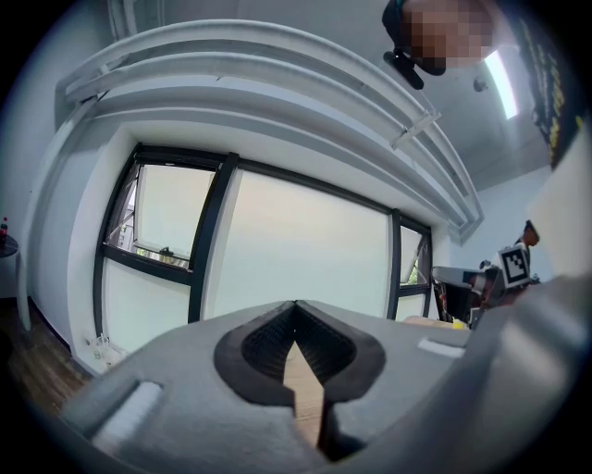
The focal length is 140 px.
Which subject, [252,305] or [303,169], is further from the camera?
[303,169]

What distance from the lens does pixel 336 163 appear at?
0.89 meters

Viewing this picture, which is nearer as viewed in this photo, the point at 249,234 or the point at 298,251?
the point at 249,234

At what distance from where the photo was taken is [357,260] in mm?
1190

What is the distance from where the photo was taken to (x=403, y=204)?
1.21m

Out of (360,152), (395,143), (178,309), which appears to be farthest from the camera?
(360,152)

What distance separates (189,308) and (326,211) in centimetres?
121.5

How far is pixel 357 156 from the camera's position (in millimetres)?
947

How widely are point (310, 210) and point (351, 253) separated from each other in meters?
0.52

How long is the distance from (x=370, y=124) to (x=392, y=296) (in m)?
1.51

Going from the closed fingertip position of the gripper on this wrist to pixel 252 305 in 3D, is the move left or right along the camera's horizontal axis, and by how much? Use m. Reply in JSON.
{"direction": "left", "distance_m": 0.309}

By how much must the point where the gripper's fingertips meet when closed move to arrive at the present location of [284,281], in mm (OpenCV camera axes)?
(-98, 279, 859)

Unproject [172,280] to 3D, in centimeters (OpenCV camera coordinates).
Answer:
(-77.2, 28.3, 67.6)

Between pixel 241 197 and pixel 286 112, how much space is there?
67.8 centimetres

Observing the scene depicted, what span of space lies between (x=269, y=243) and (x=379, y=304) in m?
1.23

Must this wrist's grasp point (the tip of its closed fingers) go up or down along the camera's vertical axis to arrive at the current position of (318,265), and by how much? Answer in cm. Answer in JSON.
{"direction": "down", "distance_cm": 17.9}

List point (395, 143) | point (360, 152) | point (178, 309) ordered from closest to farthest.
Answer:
1. point (178, 309)
2. point (395, 143)
3. point (360, 152)

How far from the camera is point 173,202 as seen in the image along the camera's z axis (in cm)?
82.3

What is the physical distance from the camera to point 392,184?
40.36 inches

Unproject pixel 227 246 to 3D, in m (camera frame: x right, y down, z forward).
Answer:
(-0.475, 0.077, 0.891)

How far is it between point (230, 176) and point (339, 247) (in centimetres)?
100.6

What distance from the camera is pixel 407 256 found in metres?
1.56

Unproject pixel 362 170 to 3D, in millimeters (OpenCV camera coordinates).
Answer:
(475, -473, 915)

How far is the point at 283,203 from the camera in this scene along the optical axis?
1060 millimetres

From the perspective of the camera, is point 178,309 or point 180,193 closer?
point 178,309

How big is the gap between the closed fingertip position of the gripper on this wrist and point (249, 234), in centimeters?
90.7

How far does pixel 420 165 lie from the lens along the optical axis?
90.4 cm
